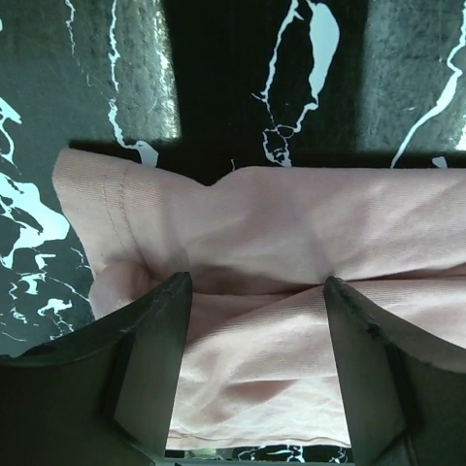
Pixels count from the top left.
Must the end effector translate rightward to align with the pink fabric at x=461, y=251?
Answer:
Yes
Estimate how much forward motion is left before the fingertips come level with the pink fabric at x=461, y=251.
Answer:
Around 0.3 inches to go.
